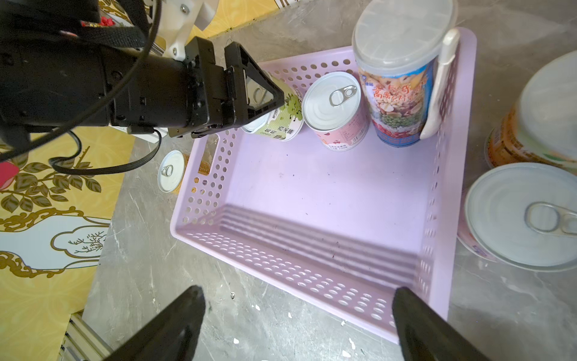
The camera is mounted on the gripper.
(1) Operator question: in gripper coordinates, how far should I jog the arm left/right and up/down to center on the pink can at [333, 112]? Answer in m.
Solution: 0.046 m right / 0.048 m up.
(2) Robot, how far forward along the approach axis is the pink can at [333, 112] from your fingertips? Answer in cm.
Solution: 19.3 cm.
